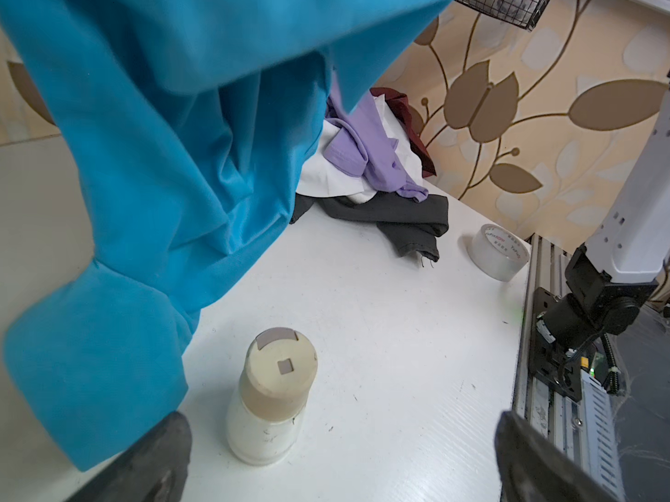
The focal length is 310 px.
Relative to the camera, the point at (307, 414) sits at a depth of 293 millimetres.
Looking through the camera, the point at (503, 344) is about 431 millimetres away.
Comparing the point at (634, 81) and the point at (282, 433), the more distant object is the point at (634, 81).
The distance between the camera and the point at (198, 432) comes out to 260 millimetres.
Relative to the camera, the point at (656, 263) sits at a depth of 348 millimetres.
The estimated depth of the point at (581, 17) from the camera is 526 millimetres.
